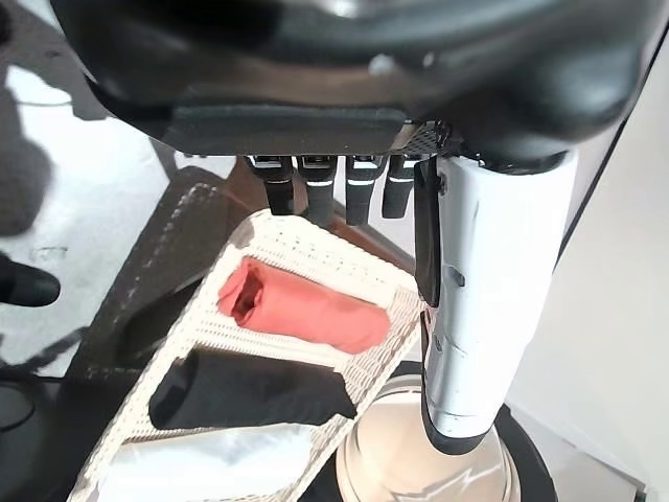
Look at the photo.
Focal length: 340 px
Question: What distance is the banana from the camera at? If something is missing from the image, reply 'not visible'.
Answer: not visible

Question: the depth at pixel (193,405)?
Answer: about 13.3in

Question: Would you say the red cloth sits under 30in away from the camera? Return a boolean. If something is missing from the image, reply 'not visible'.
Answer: true

